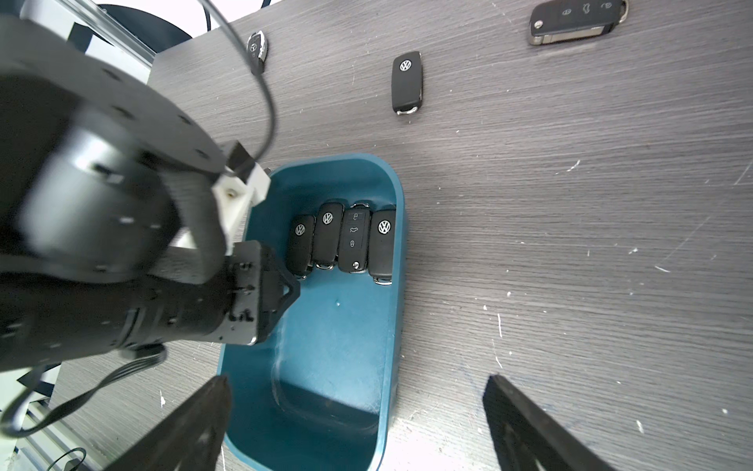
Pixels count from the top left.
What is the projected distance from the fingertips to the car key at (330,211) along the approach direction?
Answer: Roughly 0.199 m.
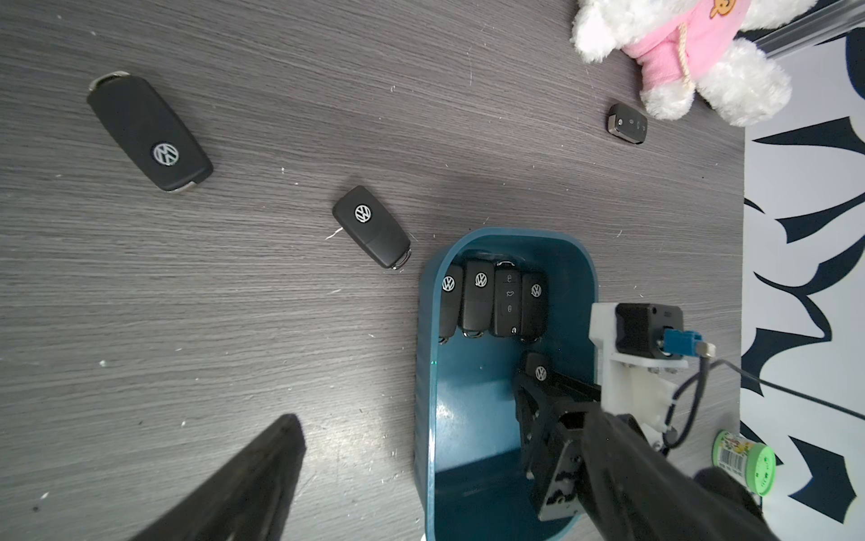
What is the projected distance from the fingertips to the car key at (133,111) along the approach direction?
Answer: Roughly 0.138 m.
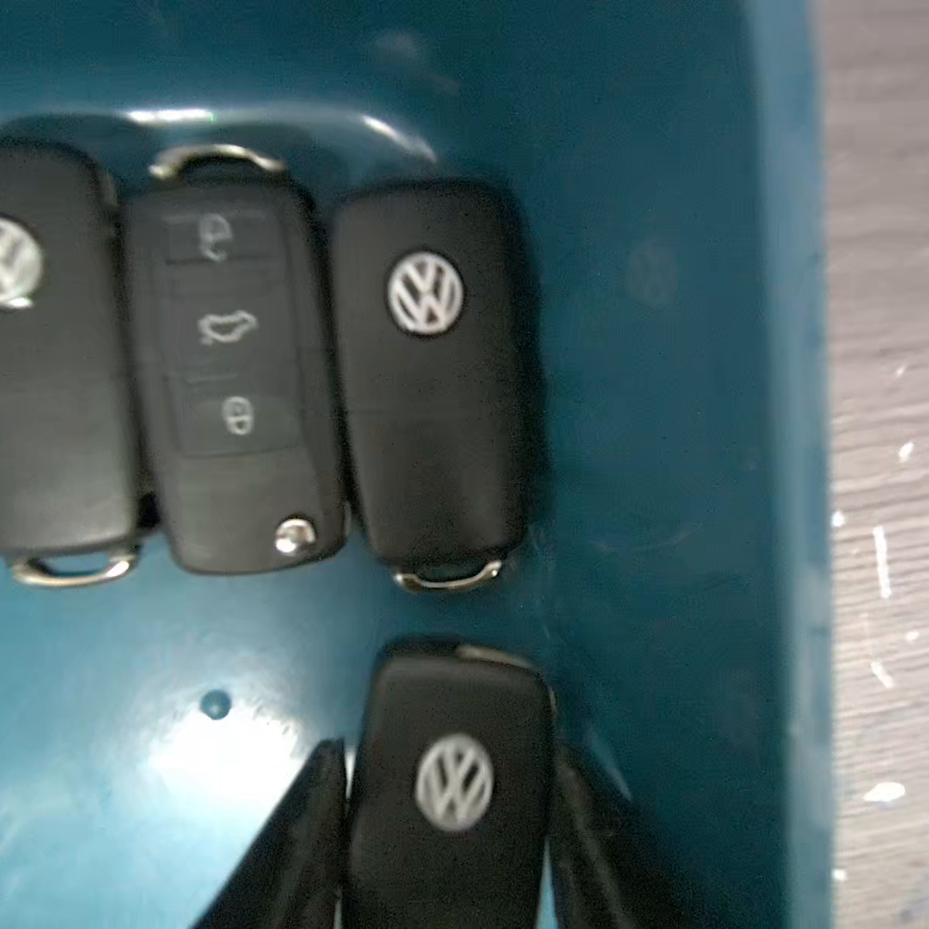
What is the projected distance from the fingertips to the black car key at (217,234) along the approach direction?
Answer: Roughly 0.018 m.
